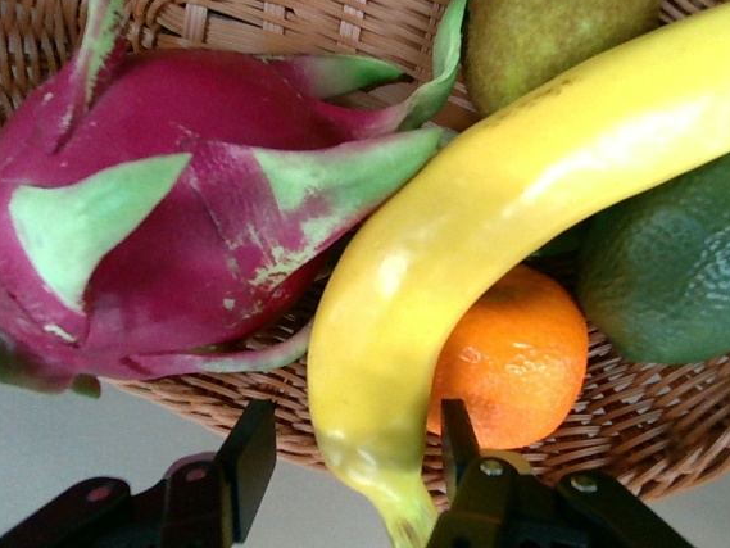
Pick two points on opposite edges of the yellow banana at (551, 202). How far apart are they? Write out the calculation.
Actual size: about 16.5 cm
Endpoints: (326, 464), (722, 5)
Size in pixels = sqrt((722 - 326)^2 + (464 - 5)^2) = 606 px
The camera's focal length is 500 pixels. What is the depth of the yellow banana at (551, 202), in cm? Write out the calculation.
Depth = focal length * actual size / size in pixels = 500 * 16.5 / 606 = 13.6 cm
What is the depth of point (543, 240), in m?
0.135
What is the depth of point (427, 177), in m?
0.136
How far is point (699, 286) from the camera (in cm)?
14.4
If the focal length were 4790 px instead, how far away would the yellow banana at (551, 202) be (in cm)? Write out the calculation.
Depth = focal length * actual size / size in pixels = 4790 * 16.5 / 606 = 130.4 cm
